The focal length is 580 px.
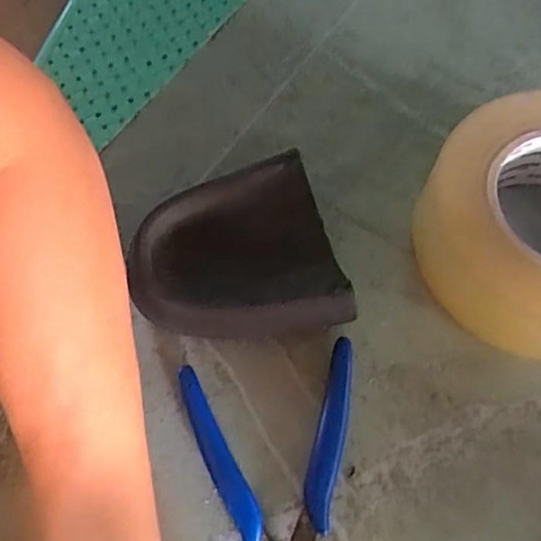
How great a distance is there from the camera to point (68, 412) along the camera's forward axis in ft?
0.710

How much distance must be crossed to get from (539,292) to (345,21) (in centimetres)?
24.9

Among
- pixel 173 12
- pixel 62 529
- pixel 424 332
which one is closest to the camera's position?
pixel 62 529

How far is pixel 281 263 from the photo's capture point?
308 mm

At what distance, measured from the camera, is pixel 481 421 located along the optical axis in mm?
299

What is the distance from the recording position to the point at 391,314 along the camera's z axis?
12.80 inches

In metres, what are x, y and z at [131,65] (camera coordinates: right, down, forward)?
(-0.185, -0.273, 0.762)

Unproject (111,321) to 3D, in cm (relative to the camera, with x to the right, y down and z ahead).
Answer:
(-6.3, 2.0, 22.7)

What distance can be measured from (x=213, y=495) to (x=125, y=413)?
0.267 feet

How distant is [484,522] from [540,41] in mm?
320

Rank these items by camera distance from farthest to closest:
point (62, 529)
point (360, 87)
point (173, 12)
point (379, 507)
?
point (173, 12) → point (360, 87) → point (379, 507) → point (62, 529)

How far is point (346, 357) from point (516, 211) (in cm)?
14.7

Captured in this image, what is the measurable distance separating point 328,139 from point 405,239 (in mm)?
83

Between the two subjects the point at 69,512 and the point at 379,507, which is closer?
the point at 69,512

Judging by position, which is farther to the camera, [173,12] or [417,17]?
[173,12]

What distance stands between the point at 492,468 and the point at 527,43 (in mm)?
290

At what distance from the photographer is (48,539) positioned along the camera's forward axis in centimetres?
21.9

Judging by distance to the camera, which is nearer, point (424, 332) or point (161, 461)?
point (161, 461)

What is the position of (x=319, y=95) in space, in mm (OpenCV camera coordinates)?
(33, -118, 394)

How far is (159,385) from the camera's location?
30.5 centimetres

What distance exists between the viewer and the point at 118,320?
0.756ft

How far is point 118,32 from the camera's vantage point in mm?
776

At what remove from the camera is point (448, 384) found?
0.306m
